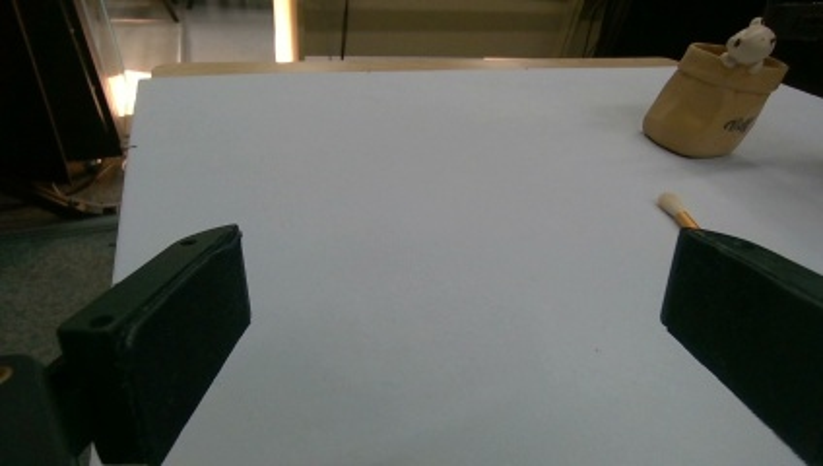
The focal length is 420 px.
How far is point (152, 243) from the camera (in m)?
0.205
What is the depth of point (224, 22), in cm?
290.1
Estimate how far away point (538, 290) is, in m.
0.210
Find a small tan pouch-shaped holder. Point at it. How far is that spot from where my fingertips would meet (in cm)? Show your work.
Where the fingertips would meet: pixel (448, 240), depth ≈ 11.2 cm
Small tan pouch-shaped holder: pixel (701, 115), depth ≈ 33.6 cm
Forward = object depth - fingertip depth = 33.6 - 11.2 = 22.4 cm
Right of the fingertips ≈ 22.3 cm
Down from the fingertips ≈ -9.7 cm
Total distance = √(forward² + right² + down²) = √(22.4² + 22.3² + (-9.7)²) = 33.1 cm
